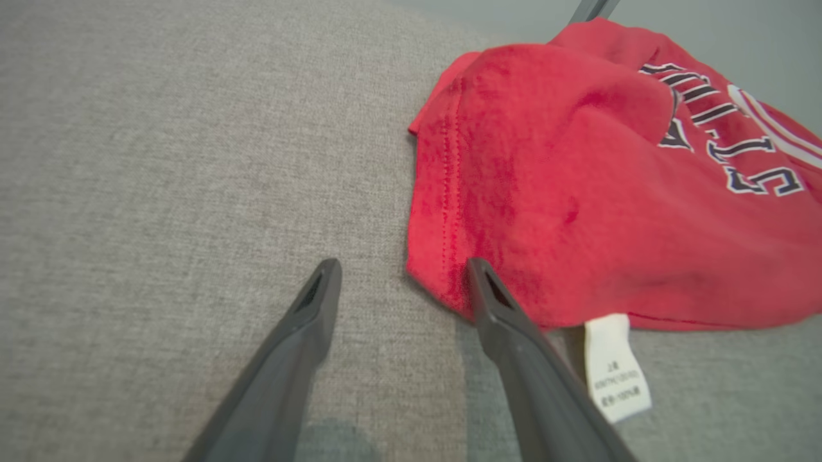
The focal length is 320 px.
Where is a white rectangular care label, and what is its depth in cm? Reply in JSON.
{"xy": [618, 385], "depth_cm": 10.2}
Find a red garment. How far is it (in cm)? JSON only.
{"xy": [614, 177], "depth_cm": 10.8}
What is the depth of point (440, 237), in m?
0.11
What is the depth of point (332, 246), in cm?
10.7
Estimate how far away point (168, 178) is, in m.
0.11
